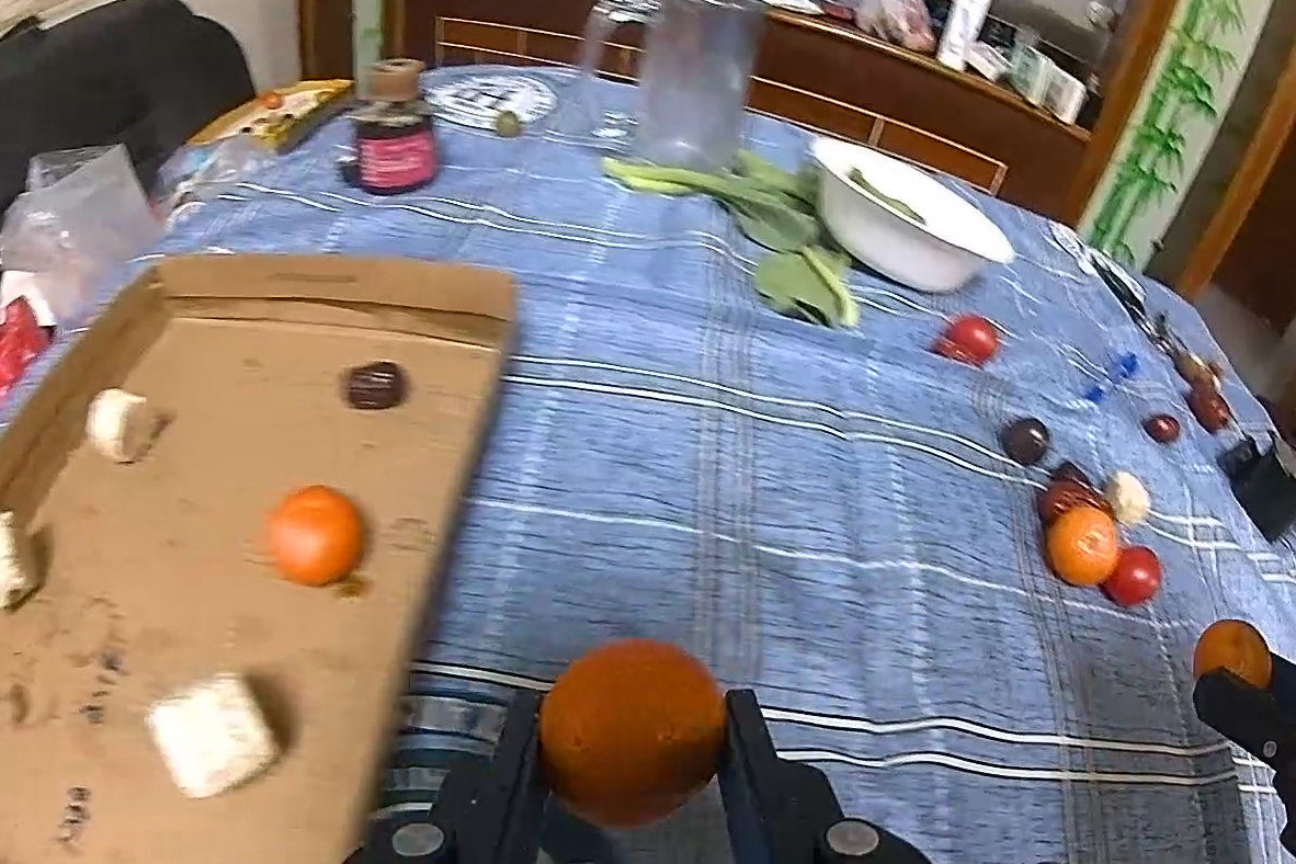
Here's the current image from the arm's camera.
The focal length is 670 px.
the orange fruit @ (x=635, y=713) how wide
Give it in centimeters. Reply in plain English. Probably around 2.9 centimetres.
Identify the one closer to the camera: the orange fruit @ (x=635, y=713) or the cardboard tray. Reply in plain English. The nearer one is the orange fruit.
What's the depth to the white bowl, in centimeters? Reply in plain English. The camera is 36.1 centimetres from the white bowl.
